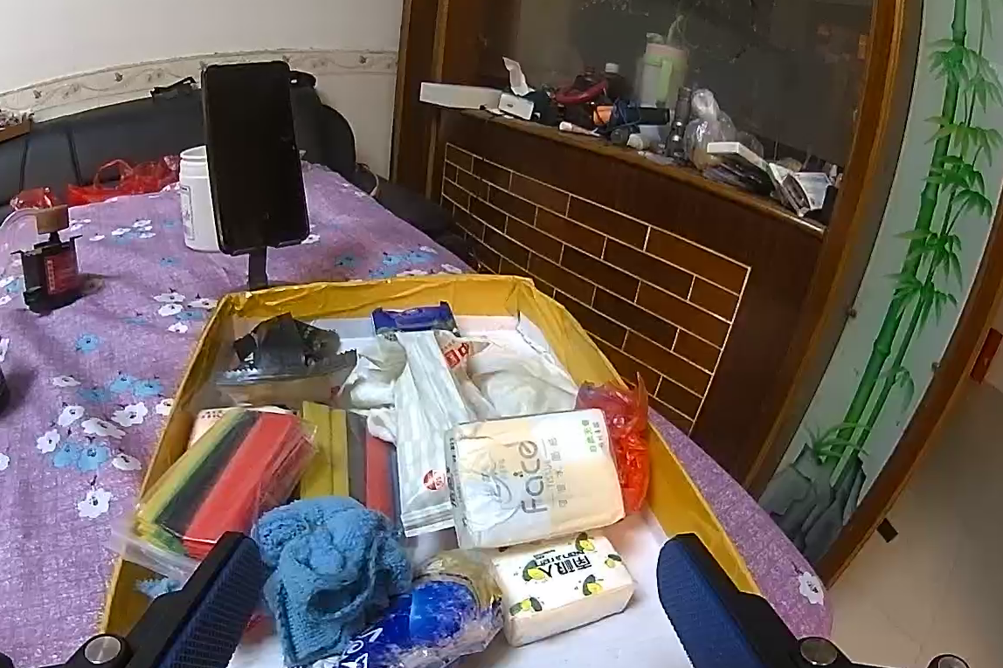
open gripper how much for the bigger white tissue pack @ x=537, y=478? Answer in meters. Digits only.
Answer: 0.07
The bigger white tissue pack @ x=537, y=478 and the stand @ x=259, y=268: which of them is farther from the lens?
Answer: stand
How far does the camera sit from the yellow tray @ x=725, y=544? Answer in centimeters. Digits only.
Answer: 19
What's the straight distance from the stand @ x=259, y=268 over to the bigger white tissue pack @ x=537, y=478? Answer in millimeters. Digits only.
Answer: 341
